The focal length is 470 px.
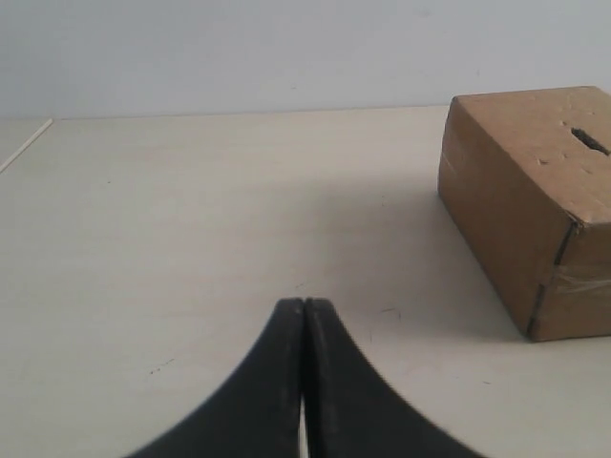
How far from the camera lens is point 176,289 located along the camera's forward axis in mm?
379

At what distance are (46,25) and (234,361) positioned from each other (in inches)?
20.40

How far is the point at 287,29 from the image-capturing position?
0.607 metres

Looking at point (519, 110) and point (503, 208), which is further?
point (519, 110)

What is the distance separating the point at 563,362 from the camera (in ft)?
1.017

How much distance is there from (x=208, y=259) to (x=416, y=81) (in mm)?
404

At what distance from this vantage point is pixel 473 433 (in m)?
0.273

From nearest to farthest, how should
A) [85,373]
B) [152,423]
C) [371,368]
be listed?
[371,368] < [152,423] < [85,373]

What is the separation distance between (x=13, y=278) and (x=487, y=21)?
23.57 inches

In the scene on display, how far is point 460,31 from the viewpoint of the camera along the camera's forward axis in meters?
0.612

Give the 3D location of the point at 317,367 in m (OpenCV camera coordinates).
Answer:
(0.002, 0.029, 0.085)

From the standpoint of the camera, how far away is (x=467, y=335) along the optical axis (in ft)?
1.084

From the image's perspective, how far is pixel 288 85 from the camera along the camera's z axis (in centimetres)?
65.1

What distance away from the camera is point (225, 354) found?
1.066 feet

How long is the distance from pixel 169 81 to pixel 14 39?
0.645 feet

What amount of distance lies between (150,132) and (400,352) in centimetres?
45.6

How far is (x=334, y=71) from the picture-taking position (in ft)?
2.100

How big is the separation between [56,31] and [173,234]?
0.355 meters

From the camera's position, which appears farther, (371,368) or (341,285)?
(341,285)

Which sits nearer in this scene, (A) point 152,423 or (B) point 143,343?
(A) point 152,423

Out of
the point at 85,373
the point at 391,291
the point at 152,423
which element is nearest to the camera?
the point at 152,423

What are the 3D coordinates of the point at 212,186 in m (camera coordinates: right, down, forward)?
(-0.099, -0.023, 0.509)

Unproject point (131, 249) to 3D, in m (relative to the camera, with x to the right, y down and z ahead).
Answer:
(-0.155, 0.038, 0.424)
